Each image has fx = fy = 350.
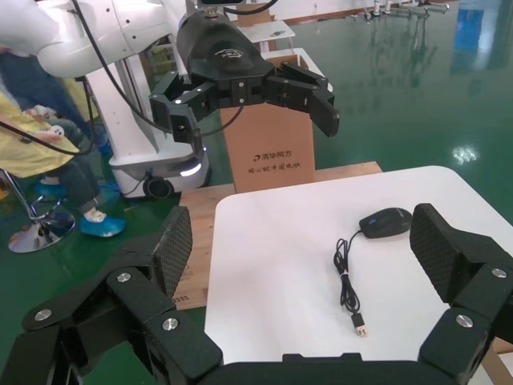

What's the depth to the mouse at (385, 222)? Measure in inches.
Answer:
about 26.2in
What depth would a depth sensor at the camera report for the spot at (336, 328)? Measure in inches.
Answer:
about 20.2in
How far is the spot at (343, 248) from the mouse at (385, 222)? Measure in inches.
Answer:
about 3.9in
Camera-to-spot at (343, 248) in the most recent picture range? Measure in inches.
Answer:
about 25.7in
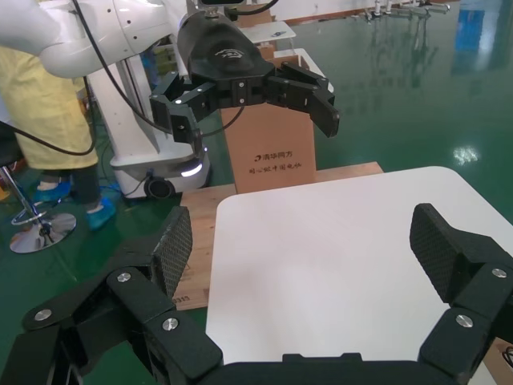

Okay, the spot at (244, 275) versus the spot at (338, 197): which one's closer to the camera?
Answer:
the spot at (244, 275)
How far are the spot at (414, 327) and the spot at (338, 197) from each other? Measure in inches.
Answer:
about 14.3in
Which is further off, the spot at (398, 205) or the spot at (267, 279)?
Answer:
the spot at (398, 205)
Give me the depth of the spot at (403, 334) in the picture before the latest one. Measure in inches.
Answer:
about 19.2in
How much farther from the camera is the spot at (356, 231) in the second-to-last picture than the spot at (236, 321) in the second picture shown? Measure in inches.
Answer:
5.2in
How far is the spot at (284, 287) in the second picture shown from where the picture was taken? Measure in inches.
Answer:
about 23.5in
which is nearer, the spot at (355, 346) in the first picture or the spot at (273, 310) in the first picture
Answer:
the spot at (355, 346) in the first picture
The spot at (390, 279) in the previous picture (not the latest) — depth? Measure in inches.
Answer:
about 22.8in
